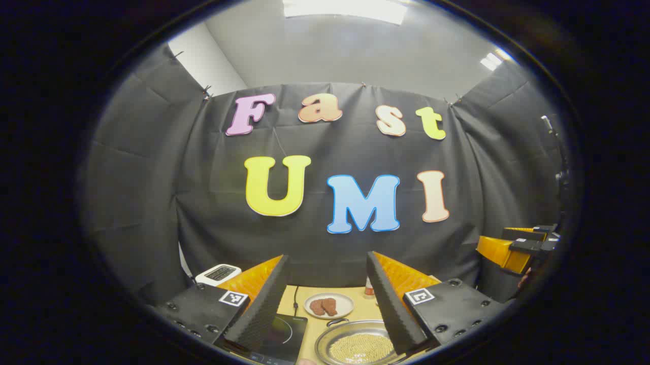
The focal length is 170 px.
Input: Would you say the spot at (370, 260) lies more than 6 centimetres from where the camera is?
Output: yes
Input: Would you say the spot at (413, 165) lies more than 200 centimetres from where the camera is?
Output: no
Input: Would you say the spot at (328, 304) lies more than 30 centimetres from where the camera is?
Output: yes
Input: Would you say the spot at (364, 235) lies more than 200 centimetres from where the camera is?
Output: no
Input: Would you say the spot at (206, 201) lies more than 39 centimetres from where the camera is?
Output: yes
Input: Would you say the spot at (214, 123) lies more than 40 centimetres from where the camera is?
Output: yes
